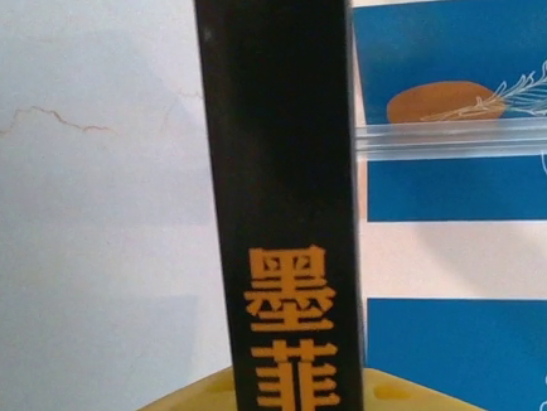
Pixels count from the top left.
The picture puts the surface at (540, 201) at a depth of 68 centimetres.
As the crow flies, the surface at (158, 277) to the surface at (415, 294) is 43 centimetres.
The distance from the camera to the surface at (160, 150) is 37 centimetres.
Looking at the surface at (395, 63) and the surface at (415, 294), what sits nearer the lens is the surface at (395, 63).
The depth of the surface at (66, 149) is 26 centimetres.
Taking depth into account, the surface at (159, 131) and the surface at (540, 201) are 56 centimetres apart.
